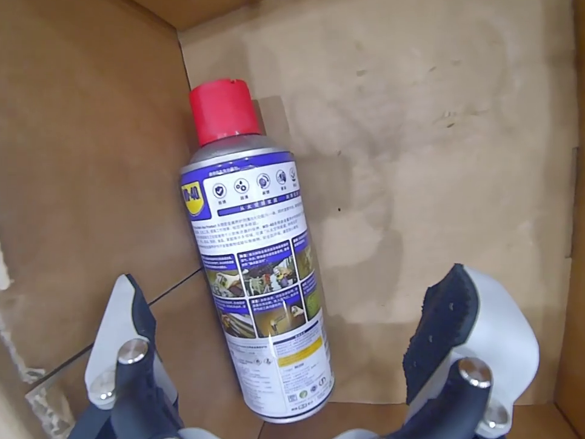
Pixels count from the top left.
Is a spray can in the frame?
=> Yes
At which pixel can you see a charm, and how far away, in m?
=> Not found
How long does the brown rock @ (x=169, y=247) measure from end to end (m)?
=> Brown rock not visible
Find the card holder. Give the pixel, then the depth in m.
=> Card holder not visible
